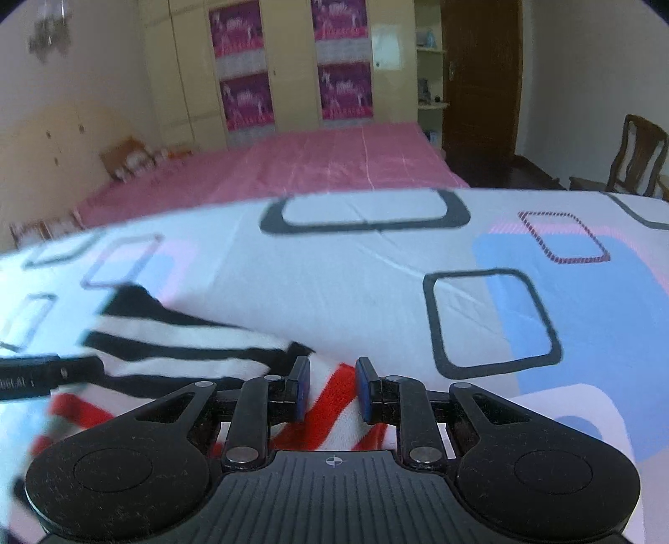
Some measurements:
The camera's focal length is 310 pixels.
Estimate how far from the lens the garment located at <201, 347> is. Measure in millimeters.
=> Depth: 170 mm.
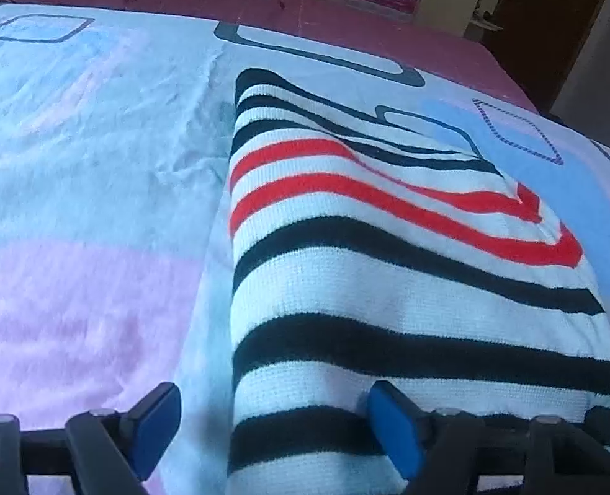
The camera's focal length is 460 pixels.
Estimate how far from the lens point <372, 315> is. Measure in millimeters.
=> Depth: 163 mm.
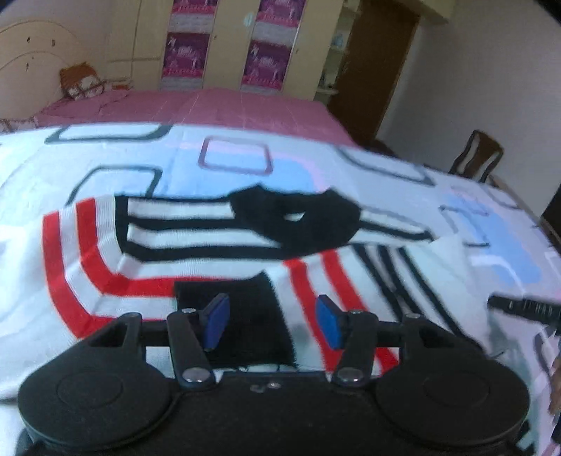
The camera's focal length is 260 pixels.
Estimate how far from the lens the black cuff located at <252, 316> is. Measure in millimeters.
=> Depth: 174 mm.
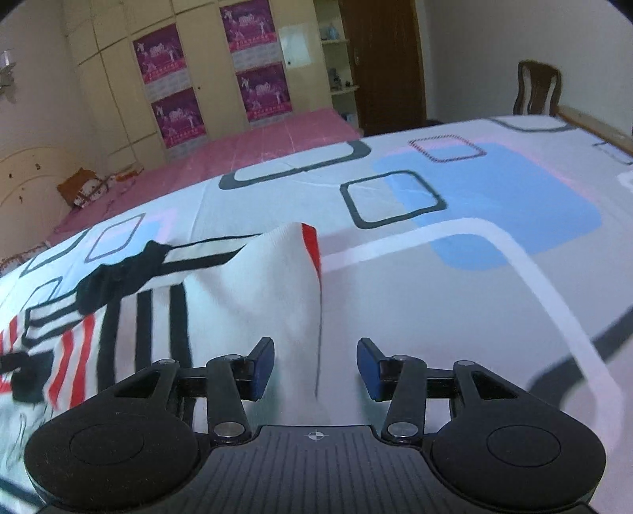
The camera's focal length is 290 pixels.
Estimate how far from the lens the brown door located at <380, 63> is. Measure in millimeters.
=> Depth: 2422 mm.
